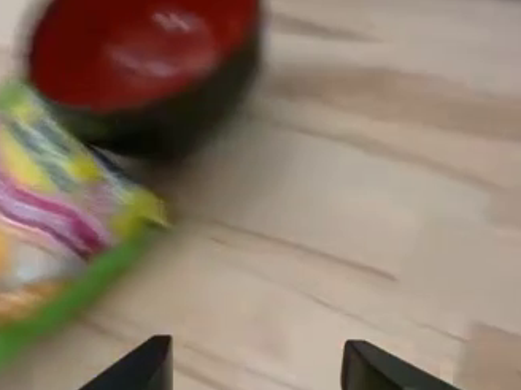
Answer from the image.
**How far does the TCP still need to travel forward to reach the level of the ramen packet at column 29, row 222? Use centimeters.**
Approximately 12.8cm

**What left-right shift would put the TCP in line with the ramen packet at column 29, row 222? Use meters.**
Left 0.092m

